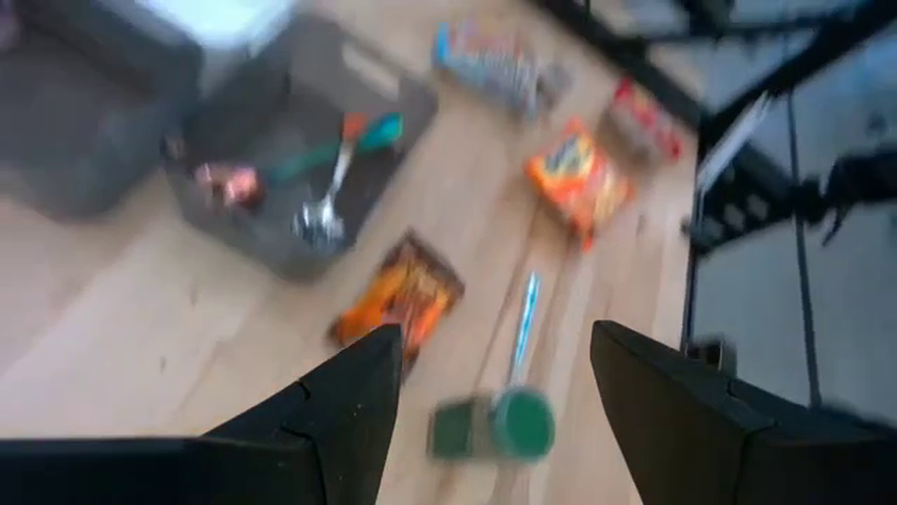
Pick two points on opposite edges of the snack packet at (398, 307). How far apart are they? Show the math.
Physical size ≈ 6.6 cm
Edge pixels: (368, 284), (432, 332)
Size in the image = √((432 − 368)² + (332 − 284)²) = 80 px
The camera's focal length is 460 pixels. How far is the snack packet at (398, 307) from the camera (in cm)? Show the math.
Depth = focal length × physical size / size in the image = 460 × 6.6 / 80 = 38.0 cm
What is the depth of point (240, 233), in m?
0.31
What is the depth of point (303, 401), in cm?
6.7
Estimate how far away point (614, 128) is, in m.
0.63
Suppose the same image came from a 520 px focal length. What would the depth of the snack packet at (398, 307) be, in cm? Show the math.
Depth = focal length × physical size / size in the image = 520 × 6.6 / 80 = 42.9 cm
